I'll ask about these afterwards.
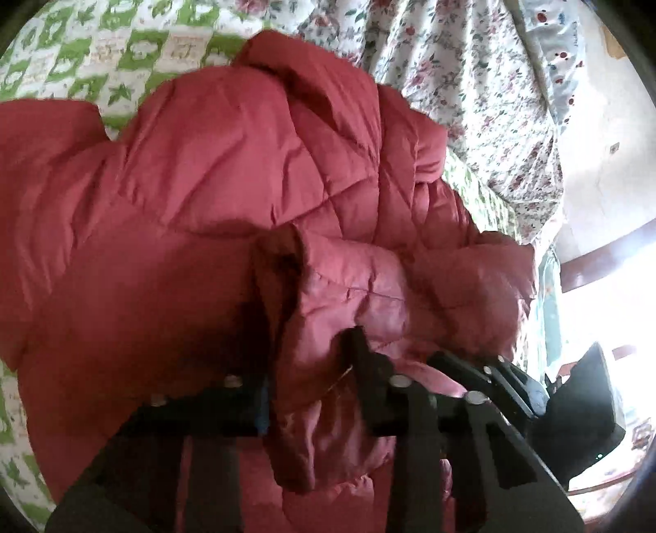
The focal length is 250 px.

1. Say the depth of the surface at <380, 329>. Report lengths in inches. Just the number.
6
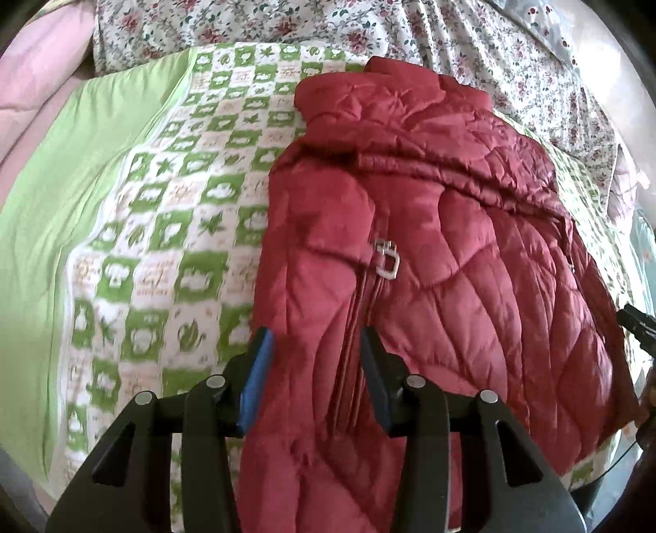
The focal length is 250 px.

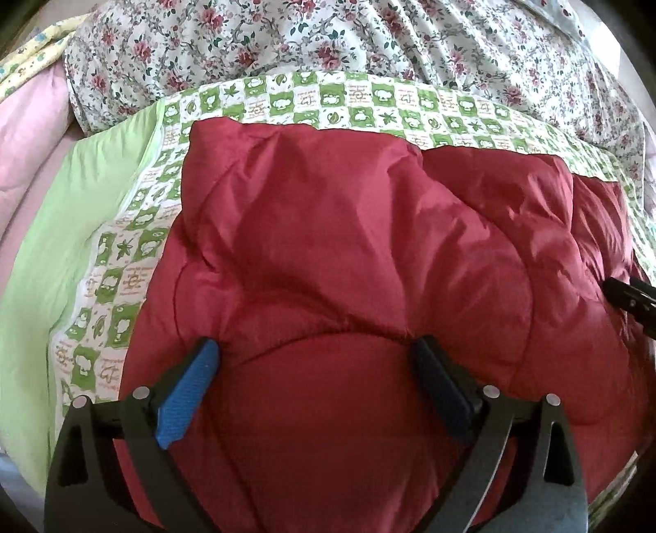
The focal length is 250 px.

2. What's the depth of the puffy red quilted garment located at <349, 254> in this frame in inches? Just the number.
4
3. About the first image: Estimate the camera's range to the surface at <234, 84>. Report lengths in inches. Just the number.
4
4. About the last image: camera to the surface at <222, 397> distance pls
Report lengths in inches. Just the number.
3
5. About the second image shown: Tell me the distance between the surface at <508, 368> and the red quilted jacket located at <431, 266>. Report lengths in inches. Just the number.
5
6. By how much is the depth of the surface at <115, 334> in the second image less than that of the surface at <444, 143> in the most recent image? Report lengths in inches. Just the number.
6
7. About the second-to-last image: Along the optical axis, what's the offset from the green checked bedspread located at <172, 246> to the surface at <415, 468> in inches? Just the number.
-6
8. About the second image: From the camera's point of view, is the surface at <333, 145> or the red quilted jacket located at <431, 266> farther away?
surface at <333, 145>
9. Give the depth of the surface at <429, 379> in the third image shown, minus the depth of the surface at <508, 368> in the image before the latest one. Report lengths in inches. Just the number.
-3
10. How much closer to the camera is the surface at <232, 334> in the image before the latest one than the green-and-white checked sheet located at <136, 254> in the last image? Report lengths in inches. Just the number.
2
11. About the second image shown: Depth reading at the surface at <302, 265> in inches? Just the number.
6
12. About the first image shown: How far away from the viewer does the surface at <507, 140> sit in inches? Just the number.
15
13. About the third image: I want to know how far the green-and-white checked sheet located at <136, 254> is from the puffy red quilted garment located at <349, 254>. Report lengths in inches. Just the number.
10
